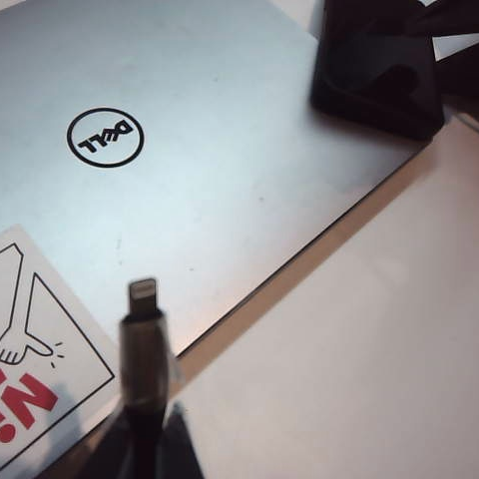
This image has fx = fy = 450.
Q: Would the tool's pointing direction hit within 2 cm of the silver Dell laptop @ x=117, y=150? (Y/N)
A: N.
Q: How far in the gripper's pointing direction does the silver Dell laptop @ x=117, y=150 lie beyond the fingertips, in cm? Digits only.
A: 16.8
